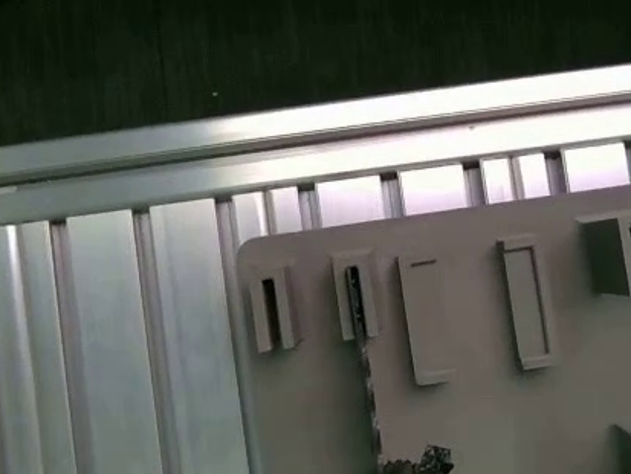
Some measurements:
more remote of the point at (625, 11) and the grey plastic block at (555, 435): The point at (625, 11)
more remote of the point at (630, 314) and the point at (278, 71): The point at (278, 71)
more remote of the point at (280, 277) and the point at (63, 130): The point at (63, 130)
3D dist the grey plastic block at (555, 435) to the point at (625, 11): 106.1 cm
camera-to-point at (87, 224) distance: 29.5 cm
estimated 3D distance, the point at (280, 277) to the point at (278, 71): 90.6 cm
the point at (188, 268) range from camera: 29.1 cm
